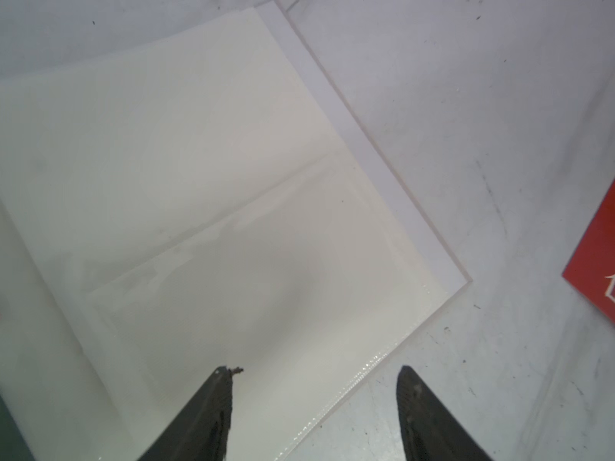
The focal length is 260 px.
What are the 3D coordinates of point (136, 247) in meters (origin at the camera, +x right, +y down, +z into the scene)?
(-0.091, 0.008, 0.137)

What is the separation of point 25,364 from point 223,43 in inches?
7.75

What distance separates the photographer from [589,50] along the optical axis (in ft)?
0.80

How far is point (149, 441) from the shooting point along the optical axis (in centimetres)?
12.0

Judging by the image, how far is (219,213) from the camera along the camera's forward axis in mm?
150

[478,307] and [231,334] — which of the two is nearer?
[231,334]

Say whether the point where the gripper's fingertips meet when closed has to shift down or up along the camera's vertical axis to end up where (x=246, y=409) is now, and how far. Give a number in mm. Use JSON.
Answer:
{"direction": "down", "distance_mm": 36}

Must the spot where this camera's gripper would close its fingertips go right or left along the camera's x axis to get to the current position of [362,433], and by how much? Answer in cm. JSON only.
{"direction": "right", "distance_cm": 3.1}

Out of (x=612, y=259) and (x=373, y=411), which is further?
(x=612, y=259)

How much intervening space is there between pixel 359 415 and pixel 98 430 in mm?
128

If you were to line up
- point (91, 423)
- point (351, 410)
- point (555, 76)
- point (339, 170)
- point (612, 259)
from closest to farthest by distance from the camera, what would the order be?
1. point (91, 423)
2. point (351, 410)
3. point (339, 170)
4. point (612, 259)
5. point (555, 76)

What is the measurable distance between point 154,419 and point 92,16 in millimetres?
224

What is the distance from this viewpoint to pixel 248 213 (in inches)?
6.04

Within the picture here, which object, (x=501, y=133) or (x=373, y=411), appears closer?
(x=373, y=411)

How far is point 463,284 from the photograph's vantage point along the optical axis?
0.17 metres

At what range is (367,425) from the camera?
14.5 cm

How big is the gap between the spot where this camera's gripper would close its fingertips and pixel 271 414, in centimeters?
6.0

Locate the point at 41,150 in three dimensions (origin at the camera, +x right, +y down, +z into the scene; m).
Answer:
(-0.146, -0.041, 0.141)

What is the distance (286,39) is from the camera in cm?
18.4

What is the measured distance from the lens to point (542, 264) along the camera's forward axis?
187 mm

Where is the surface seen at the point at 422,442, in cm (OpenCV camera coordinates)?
(3.2, 5.6, 7.3)

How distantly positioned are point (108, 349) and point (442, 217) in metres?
0.21

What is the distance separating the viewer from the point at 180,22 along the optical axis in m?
0.17

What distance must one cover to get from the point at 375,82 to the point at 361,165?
6.5 cm

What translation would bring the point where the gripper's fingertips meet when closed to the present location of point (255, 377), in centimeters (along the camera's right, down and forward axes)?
(-2.7, 2.3, 4.2)

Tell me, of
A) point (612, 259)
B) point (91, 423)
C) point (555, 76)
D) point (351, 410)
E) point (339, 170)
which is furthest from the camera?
point (555, 76)
